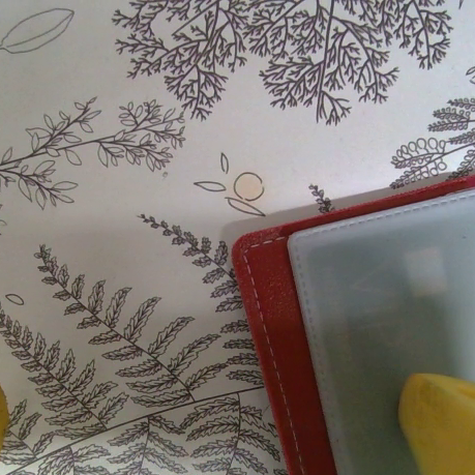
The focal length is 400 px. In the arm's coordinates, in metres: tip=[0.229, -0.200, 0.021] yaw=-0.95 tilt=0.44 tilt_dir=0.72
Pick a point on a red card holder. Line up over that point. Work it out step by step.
Red card holder: at (261, 259)
Spot straight below the gripper: (206, 381)
Gap right in the picture ≈ 0.014 m
Gap up in the picture ≈ 0.032 m
Picture right, in the arm's axes = (cos(yaw), sin(yaw)) = (cos(-0.95), sin(-0.95)) = (0.582, -0.813)
Picture up, in the arm's axes = (-sin(yaw), cos(yaw)) = (0.813, 0.582)
Move = gap right × picture right + gap up × picture up = 0.014 × (0.582, -0.813) + 0.032 × (0.813, 0.582) = (0.034, 0.007) m
New position = tip + move = (0.229, -0.200) + (0.034, 0.007) = (0.263, -0.193) m
Length of the move = √(0.034² + 0.007²) = 0.035 m
Lined up to begin with (within 0.02 m)? 0.035 ≥ 0.02, so no
